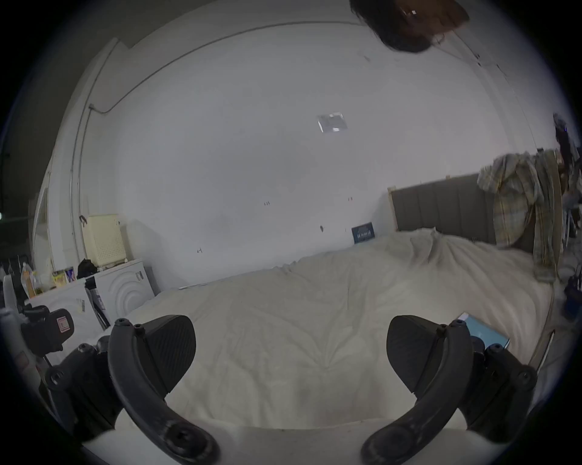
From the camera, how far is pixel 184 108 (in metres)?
1.151

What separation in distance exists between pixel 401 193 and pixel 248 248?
116.7 cm

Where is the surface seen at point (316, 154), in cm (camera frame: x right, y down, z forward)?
(19.5, -59.2, 120.3)

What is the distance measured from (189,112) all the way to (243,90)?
54.1 centimetres

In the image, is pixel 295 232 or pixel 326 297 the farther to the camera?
pixel 295 232

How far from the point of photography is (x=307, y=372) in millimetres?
288

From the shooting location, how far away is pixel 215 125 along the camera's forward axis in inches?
46.23

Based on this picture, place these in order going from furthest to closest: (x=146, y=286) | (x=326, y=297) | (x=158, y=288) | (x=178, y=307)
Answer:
1. (x=158, y=288)
2. (x=146, y=286)
3. (x=178, y=307)
4. (x=326, y=297)

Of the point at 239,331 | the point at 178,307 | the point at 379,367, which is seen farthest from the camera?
the point at 178,307

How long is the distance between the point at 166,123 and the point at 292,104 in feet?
4.012

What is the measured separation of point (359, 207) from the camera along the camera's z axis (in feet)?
4.058

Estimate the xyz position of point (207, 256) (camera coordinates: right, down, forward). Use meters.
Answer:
(-0.670, 0.193, 1.272)

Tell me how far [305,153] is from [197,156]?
2.881 ft

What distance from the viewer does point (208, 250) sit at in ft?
4.162

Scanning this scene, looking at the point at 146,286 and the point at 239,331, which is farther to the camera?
the point at 146,286

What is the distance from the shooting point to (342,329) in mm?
390

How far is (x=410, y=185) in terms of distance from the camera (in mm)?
1209

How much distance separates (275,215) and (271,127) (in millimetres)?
697

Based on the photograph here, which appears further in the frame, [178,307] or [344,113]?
[344,113]

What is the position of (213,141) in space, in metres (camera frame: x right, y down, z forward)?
(-0.628, -0.744, 1.189)

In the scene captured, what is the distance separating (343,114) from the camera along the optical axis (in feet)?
3.833

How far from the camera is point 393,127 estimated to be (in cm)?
116.7

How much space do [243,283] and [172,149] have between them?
1324 millimetres
